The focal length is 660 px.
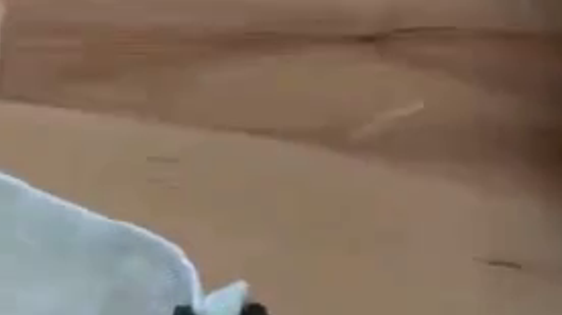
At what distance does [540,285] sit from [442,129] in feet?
0.14

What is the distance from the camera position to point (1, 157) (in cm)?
17.0

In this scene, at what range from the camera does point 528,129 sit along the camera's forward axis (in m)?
0.16

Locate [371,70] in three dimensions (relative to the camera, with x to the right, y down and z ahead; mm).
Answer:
(21, -20, 165)

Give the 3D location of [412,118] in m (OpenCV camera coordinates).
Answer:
(0.030, -0.009, 0.163)

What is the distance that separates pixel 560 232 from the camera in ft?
0.52

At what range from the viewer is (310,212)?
0.535 ft

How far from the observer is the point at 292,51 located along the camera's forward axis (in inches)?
6.58

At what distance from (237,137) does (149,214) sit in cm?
3.0

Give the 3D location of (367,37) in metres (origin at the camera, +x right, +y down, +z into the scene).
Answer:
(0.020, -0.028, 0.166)

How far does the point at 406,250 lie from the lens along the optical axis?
161 mm

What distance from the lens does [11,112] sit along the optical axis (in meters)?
0.17

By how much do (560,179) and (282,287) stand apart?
0.220 feet

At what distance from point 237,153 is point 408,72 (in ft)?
0.14

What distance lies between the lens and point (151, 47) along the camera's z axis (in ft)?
0.56

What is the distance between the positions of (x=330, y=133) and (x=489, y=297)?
53mm

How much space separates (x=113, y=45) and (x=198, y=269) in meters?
0.06

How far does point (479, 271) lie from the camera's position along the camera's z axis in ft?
0.52
